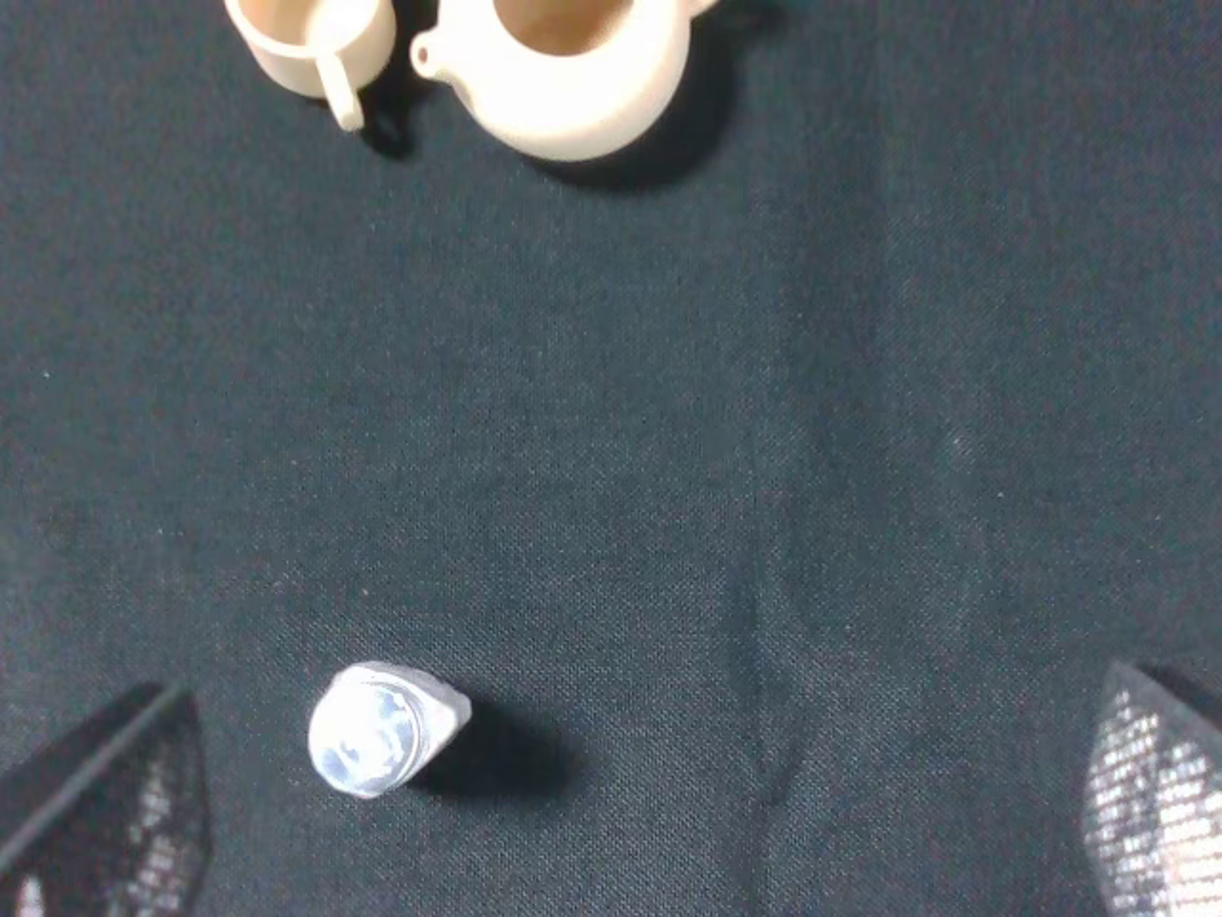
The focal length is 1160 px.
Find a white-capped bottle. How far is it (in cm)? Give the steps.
Location: (380, 726)
Edge pixels: (335, 678), (424, 767)
Size in pixels = √((424 - 335)² + (767 - 678)²) = 126 px
Actual size ≈ 3.7 cm
Depth = focal length × actual size / size in pixels = 1160 × 3.7 / 126 = 34.1 cm
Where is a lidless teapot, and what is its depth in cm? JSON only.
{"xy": [568, 67], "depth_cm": 38.8}
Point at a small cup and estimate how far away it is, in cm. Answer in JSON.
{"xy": [316, 39], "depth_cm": 44.4}
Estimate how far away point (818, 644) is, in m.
0.42
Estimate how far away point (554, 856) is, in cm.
41.0
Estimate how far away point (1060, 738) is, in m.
0.42
